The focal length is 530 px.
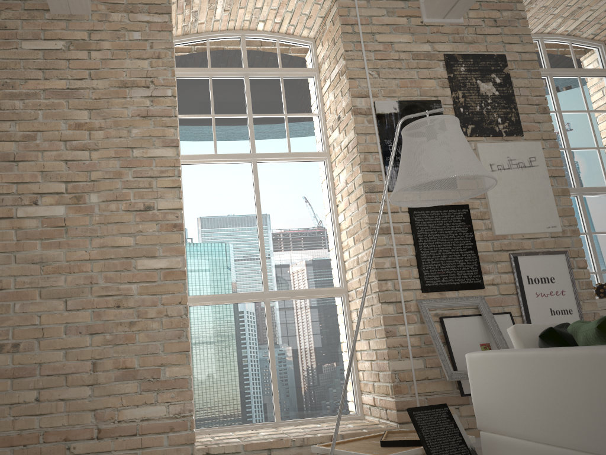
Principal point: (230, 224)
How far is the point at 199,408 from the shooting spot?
425cm

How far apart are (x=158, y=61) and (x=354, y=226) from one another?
209cm

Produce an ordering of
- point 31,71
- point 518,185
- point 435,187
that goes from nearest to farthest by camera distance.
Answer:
point 435,187
point 31,71
point 518,185

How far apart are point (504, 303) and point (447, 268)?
522mm

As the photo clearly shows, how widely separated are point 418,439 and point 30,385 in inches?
96.7

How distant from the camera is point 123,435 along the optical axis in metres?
3.49

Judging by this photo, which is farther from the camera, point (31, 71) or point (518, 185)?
point (518, 185)

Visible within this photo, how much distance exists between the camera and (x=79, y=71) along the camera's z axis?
4106mm

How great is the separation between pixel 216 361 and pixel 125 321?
3.37 feet

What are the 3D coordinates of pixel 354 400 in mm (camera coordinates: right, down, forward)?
(1043, 1468, 4420)

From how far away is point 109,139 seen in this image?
4.01 m

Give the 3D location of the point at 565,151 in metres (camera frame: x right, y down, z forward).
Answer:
(3.37, -0.73, 5.31)

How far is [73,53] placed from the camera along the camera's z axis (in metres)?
4.14

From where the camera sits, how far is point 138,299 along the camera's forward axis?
3.72 meters

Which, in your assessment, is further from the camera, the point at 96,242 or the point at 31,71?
the point at 31,71

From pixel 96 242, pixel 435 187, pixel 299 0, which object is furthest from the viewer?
pixel 299 0

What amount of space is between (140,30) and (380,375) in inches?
130

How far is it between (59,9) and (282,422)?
3.75 metres

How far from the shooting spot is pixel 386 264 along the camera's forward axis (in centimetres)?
402

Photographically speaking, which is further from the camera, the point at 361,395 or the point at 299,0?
the point at 299,0

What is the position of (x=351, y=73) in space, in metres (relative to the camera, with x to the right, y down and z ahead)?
(1.01, -1.27, 4.41)

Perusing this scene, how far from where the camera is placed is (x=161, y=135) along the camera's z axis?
4.06 m

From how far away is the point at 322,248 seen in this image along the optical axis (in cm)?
473
